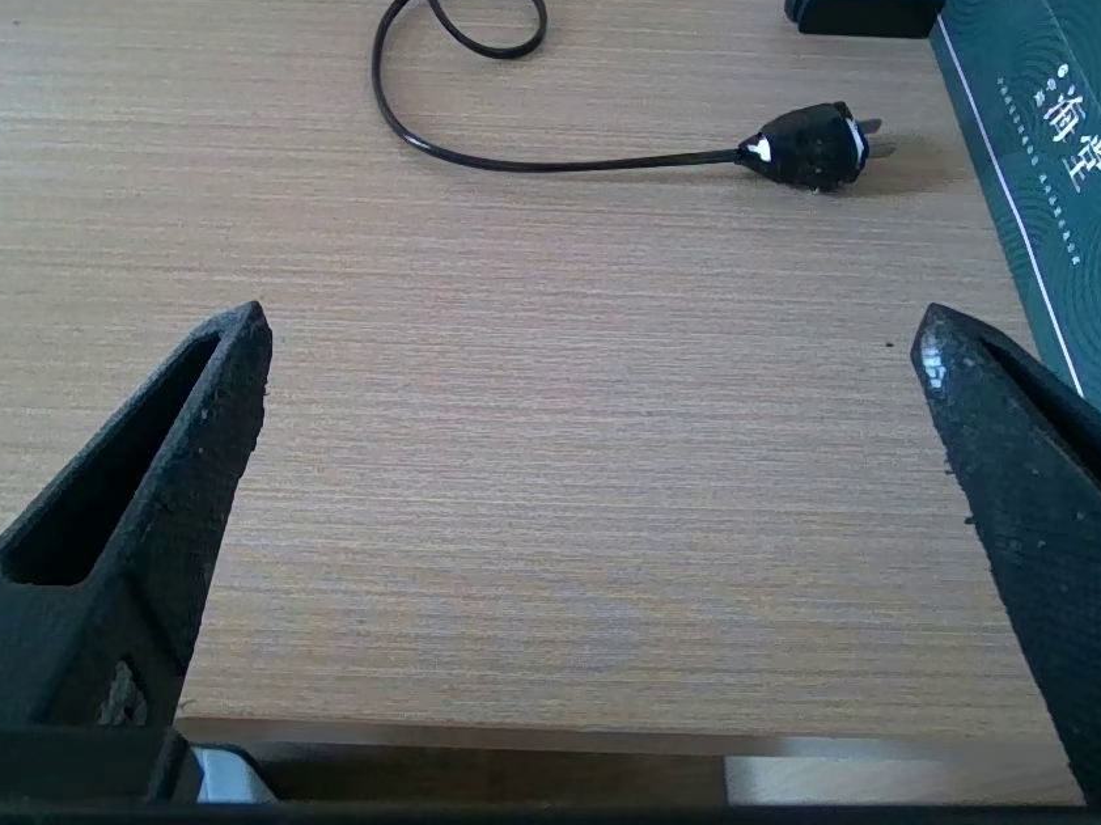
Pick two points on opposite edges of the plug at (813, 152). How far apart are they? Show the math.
Real size ≈ 3.6 cm
Edges: (794, 111), (830, 189)
Apparent size = sqrt((830 - 794)^2 + (189 - 111)^2) = 86 px
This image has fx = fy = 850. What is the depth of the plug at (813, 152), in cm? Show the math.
Distance = focal length * real size / apparent size = 850 * 3.6 / 86 = 35.6 cm
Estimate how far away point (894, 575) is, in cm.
27.2
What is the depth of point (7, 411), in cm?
28.3
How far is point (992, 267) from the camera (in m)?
0.34
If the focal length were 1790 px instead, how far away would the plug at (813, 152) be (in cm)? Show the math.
Distance = focal length * real size / apparent size = 1790 * 3.6 / 86 = 74.9 cm
